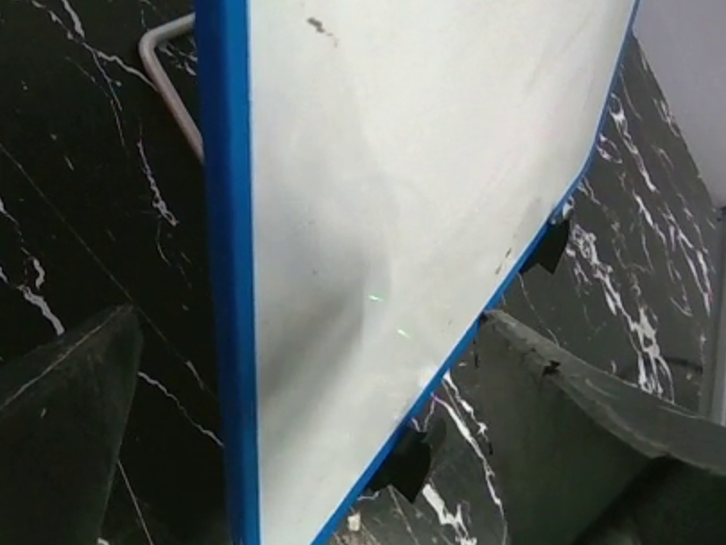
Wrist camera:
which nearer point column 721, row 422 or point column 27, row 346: Point column 27, row 346
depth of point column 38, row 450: 90 millimetres
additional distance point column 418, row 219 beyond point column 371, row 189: 33 millimetres
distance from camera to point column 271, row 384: 135 millimetres
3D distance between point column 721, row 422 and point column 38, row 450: 577 millimetres
